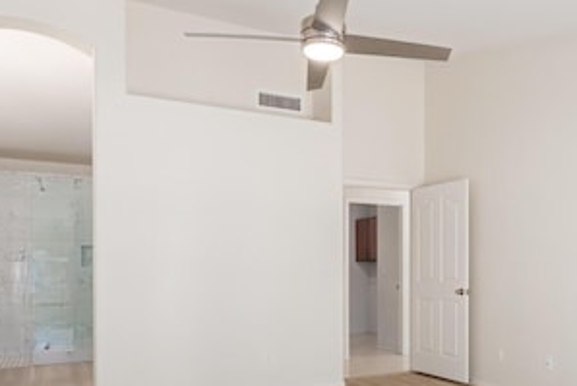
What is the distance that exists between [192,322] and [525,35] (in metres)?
3.91

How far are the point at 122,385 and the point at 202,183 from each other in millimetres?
1836

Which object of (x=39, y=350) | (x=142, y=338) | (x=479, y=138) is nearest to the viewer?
(x=142, y=338)

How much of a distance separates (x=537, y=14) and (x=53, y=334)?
282 inches

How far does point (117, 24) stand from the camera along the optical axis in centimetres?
516

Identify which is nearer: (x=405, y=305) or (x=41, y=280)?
(x=405, y=305)

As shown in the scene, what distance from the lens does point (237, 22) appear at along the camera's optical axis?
5728 millimetres

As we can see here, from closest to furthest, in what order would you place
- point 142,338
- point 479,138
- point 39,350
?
point 142,338 → point 479,138 → point 39,350

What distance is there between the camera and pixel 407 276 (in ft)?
22.2

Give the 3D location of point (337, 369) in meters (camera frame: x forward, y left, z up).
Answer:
(5.64, -0.51, -1.79)

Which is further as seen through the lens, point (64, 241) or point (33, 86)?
point (64, 241)

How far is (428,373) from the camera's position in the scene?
6199 mm

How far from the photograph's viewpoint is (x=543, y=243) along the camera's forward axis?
497 centimetres

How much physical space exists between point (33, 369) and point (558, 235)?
6094 millimetres

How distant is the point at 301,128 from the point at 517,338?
9.65 feet

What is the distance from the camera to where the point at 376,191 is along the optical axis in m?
6.93

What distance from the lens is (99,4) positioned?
16.8 ft

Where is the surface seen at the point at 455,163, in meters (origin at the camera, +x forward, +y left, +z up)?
(6.22, -1.86, 0.32)

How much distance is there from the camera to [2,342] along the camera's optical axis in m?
8.23

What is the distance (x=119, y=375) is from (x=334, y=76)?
339 centimetres

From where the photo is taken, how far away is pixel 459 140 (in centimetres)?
620

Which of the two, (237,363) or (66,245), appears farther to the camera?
(66,245)

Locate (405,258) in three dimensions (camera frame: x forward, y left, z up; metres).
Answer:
(6.81, -1.44, -0.80)
